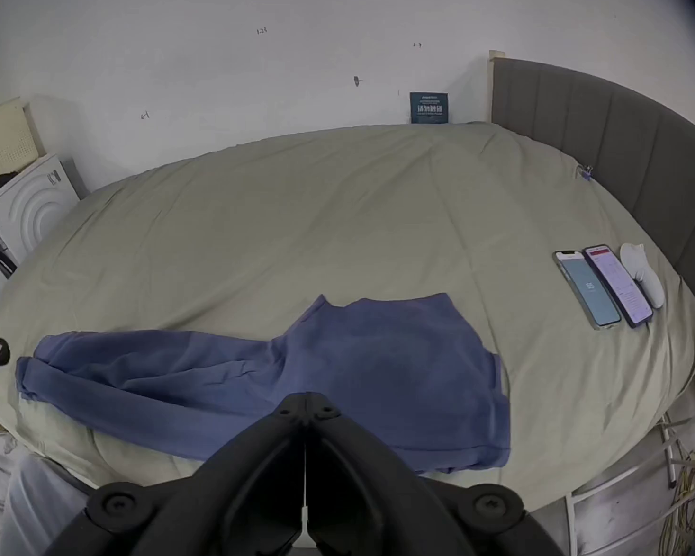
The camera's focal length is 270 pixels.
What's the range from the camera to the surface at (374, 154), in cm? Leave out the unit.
66.0
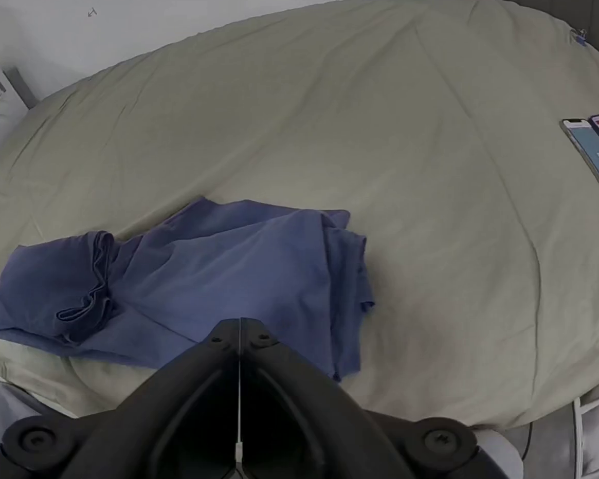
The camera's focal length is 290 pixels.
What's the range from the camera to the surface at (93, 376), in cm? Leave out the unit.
21.1
